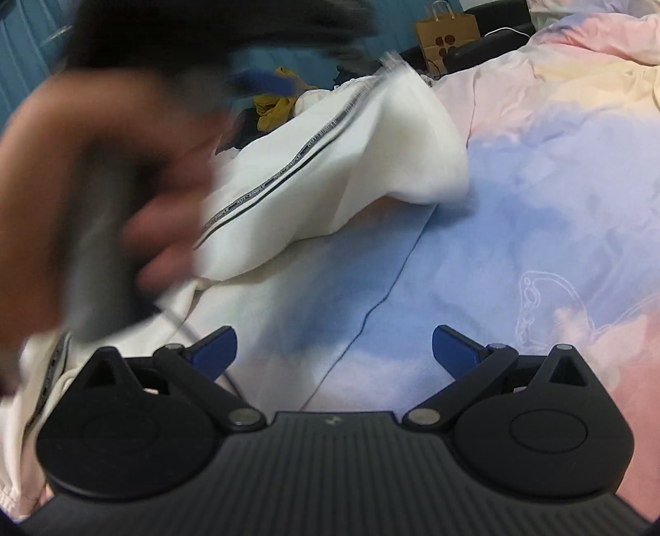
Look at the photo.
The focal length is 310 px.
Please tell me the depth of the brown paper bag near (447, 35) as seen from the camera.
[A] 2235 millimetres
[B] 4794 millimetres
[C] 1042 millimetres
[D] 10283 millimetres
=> C
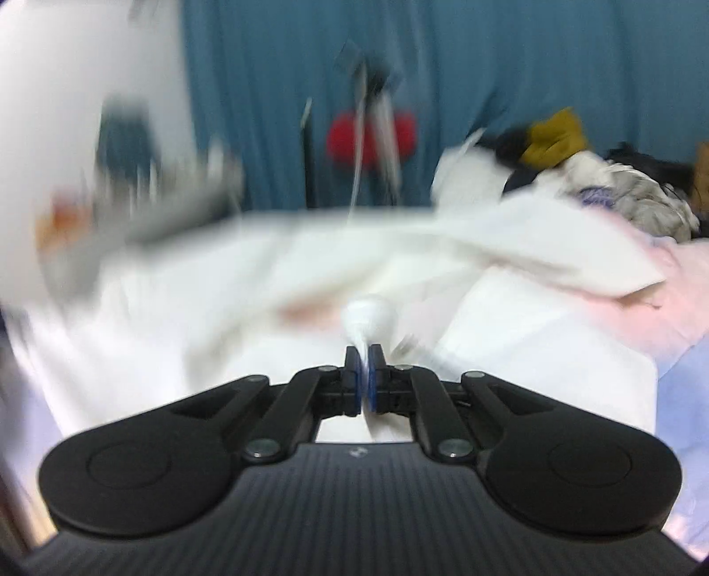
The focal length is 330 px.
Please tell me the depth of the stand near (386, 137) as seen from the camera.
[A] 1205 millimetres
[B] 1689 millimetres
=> A
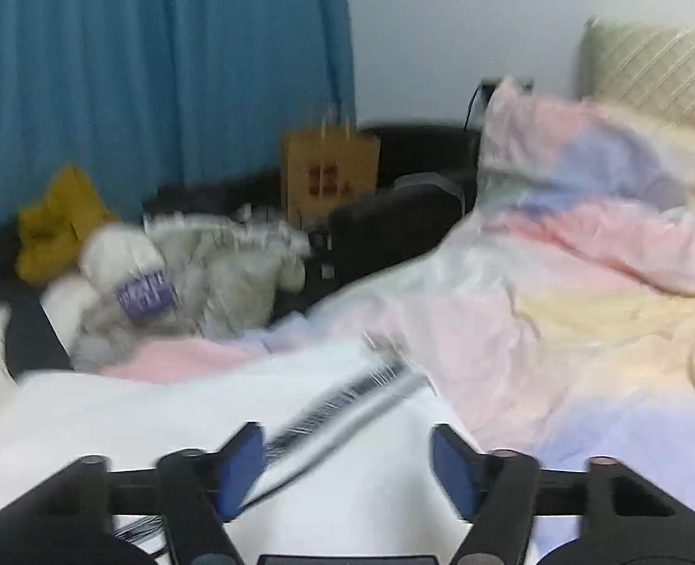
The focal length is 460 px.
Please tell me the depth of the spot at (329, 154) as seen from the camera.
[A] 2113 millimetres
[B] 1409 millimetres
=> B
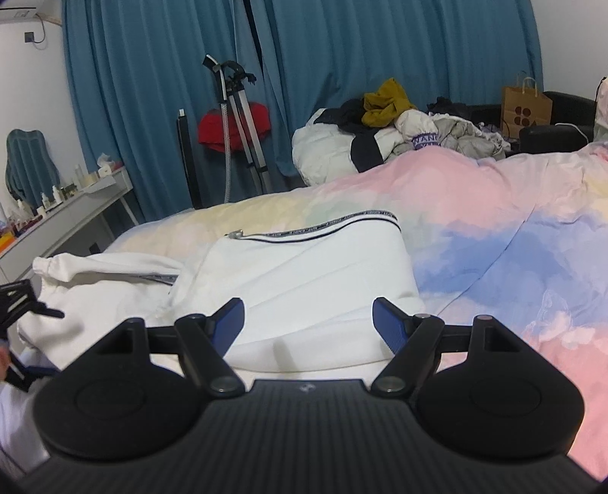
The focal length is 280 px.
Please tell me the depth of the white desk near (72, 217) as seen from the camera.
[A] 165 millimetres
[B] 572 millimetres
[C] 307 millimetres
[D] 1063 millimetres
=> D
